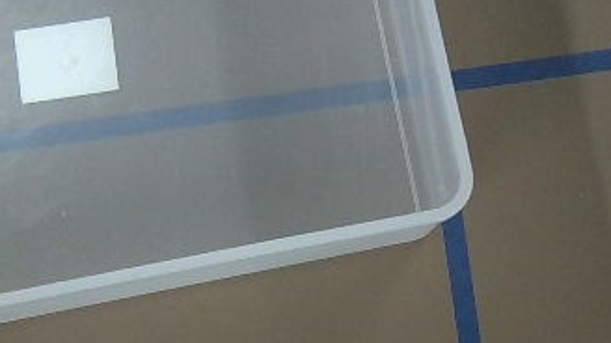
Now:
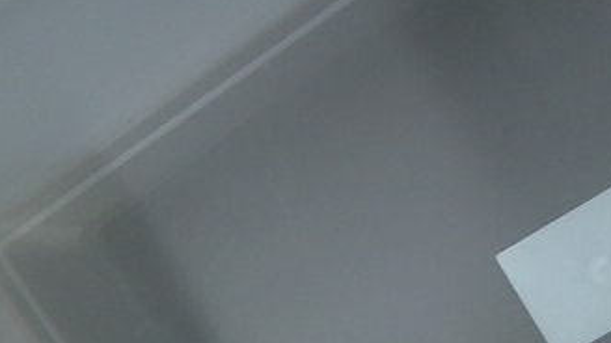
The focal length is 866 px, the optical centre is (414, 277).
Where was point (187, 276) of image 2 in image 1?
out of view
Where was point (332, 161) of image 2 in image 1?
out of view
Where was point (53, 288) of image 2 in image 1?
out of view
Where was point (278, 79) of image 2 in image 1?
out of view
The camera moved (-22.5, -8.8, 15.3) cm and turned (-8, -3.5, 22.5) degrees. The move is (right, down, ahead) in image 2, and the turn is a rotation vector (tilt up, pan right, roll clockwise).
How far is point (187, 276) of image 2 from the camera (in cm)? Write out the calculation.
In image 1: out of view, so can't triangulate
Depth by eye ≈ 25.5 cm
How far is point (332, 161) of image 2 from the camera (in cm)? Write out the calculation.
In image 1: out of view, so can't triangulate
Depth by eye ≈ 24.8 cm
